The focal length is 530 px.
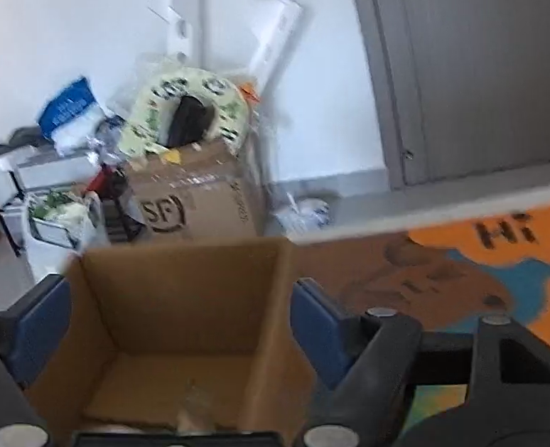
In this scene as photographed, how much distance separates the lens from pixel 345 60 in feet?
5.794

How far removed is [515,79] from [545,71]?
4.97 inches

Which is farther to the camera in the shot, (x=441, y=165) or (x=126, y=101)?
(x=441, y=165)

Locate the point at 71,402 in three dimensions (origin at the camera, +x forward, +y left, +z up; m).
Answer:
(0.325, 0.131, -0.124)

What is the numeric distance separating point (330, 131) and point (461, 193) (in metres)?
0.539

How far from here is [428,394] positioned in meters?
0.300

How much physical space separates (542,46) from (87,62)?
5.577 feet

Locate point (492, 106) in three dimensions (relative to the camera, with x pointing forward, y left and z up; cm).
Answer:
(179.0, -80.5, 39.6)

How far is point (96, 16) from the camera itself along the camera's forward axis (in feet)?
5.797

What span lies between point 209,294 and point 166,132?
137.6 cm

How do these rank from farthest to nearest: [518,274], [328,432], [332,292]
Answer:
1. [332,292]
2. [518,274]
3. [328,432]

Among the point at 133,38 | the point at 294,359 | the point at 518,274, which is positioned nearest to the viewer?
the point at 294,359

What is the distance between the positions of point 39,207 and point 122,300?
1598 mm

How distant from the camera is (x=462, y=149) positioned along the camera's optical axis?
6.203ft

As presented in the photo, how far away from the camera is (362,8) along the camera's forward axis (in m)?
1.670

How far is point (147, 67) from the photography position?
1563 millimetres

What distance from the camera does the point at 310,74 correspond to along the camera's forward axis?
1.807 m

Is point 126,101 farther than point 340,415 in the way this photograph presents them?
Yes

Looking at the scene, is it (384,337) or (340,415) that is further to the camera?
(384,337)

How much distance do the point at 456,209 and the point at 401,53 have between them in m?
1.393

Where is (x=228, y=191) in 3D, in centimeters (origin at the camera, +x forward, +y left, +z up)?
(172.4, 15.1, 10.4)

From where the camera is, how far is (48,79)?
1.921 m

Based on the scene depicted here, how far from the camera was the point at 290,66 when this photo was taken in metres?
1.797
